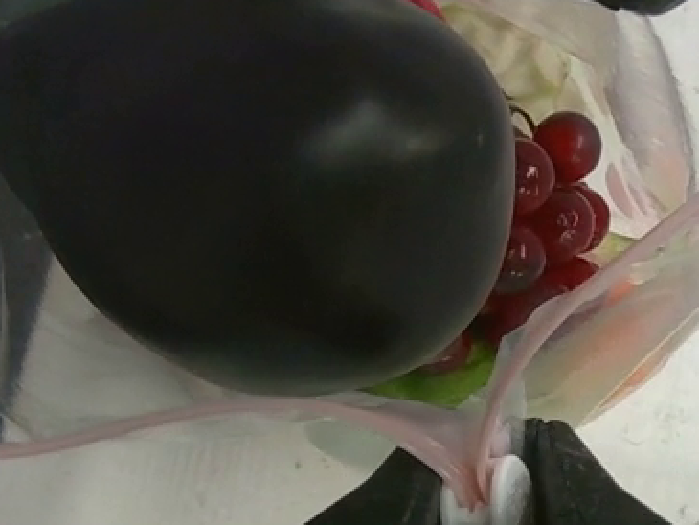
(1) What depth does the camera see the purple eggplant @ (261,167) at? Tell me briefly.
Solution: 128 mm.
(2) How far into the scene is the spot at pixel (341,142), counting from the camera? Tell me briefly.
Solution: Approximately 122 mm.
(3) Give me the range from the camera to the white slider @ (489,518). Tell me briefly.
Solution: Somewhere near 107 mm.
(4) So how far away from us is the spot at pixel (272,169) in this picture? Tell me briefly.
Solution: I'd say 127 mm.
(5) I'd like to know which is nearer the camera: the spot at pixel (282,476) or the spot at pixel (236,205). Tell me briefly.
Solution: Should be the spot at pixel (236,205).
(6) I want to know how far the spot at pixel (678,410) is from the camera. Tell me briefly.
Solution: 440 mm or so.
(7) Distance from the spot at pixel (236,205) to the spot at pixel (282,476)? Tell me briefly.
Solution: About 251 mm apart.
